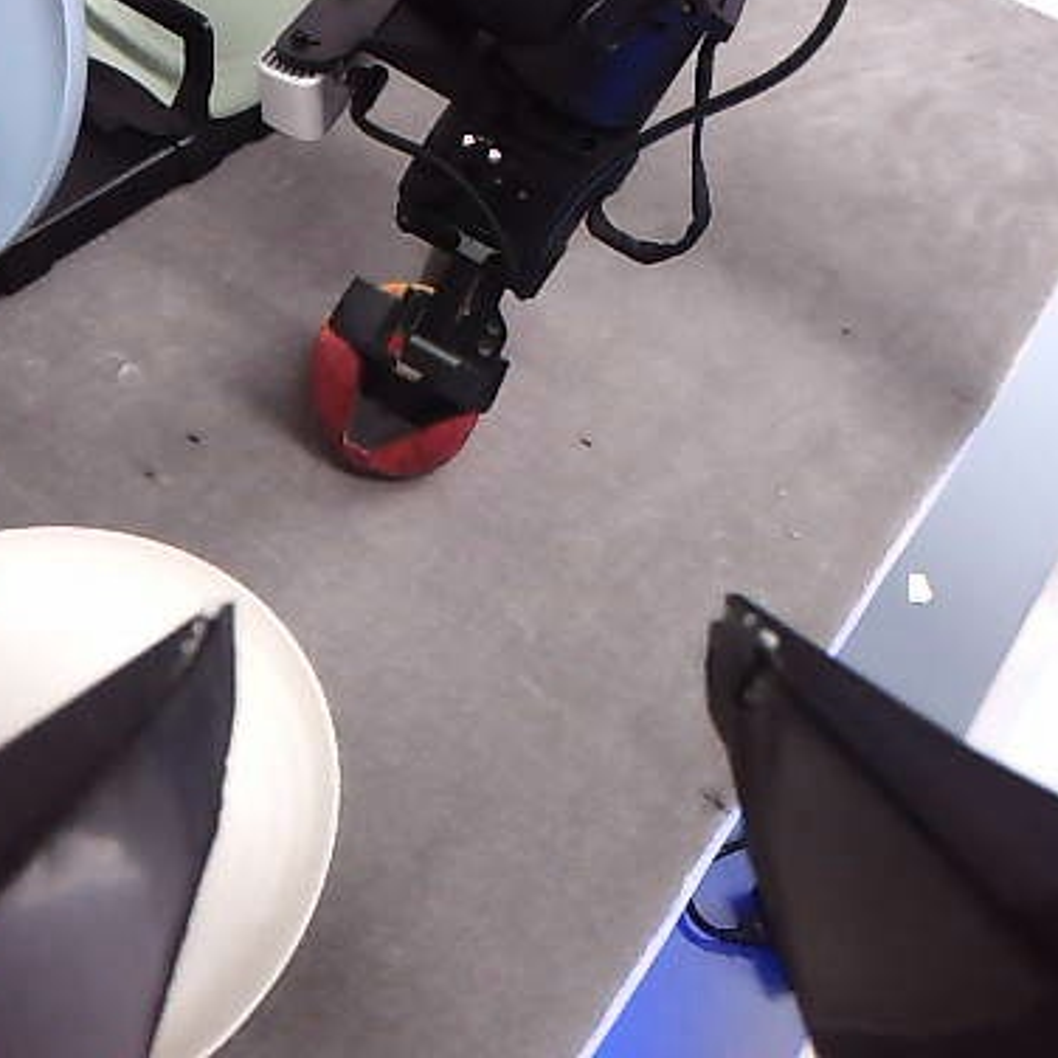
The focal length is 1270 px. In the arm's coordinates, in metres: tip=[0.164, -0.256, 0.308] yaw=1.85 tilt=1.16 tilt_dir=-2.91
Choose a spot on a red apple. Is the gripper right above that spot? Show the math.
Red apple: pixel (423, 448)
Going straight down, the gripper lands: below the picture
Offset right in the picture ~ 0.005 m
Offset up in the picture ~ 0.265 m
Picture right, in the arm's axes = (cos(yaw), sin(yaw)) = (cos(1.85), sin(1.85)) = (-0.276, 0.961)
Picture up, in the arm's axes = (-sin(yaw), cos(yaw)) = (-0.961, -0.276)
Move = offset right * picture right + offset up * picture up = 0.005 * (-0.276, 0.961) + 0.265 * (-0.961, -0.276) = (-0.256, -0.068) m
New position = tip + move = (0.164, -0.256) + (-0.256, -0.068) = (-0.092, -0.324) m
Length of the move = sqrt((-0.256)**2 + (-0.068)**2) = 0.265 m
Lined up (within 0.02 m)? 0.265 >= 0.02, so no
